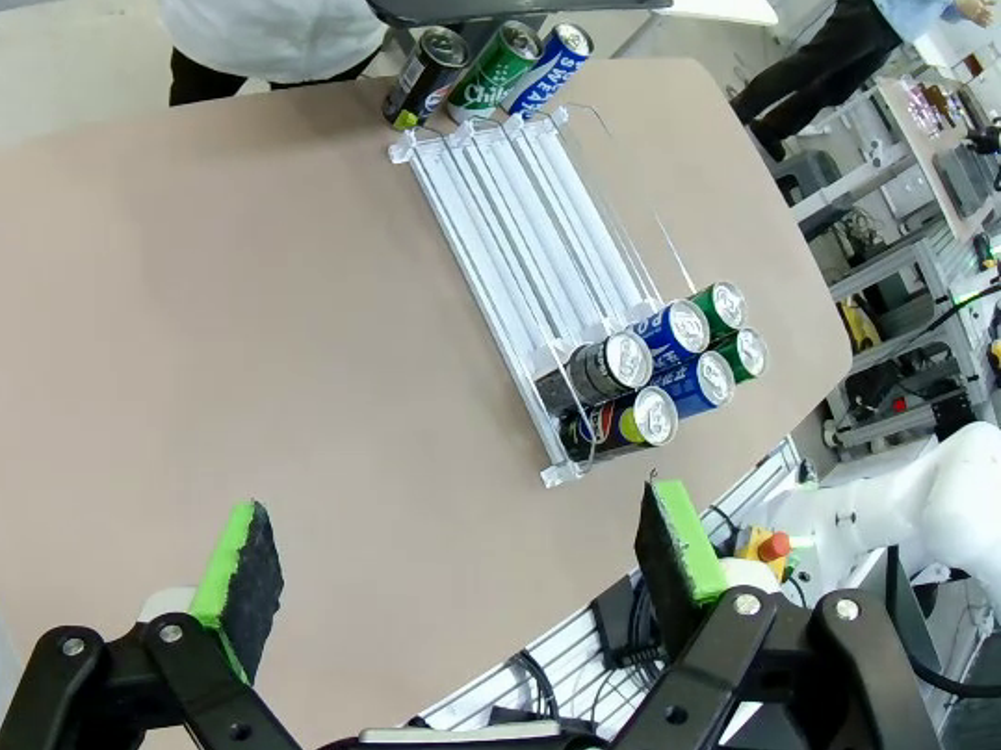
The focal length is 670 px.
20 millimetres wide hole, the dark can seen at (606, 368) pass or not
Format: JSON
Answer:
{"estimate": false}
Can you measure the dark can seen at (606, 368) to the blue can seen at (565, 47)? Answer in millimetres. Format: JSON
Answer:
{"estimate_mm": 364}
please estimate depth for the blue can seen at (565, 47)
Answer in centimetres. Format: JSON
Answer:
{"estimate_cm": 68.1}
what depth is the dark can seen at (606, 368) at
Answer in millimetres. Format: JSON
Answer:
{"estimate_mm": 548}
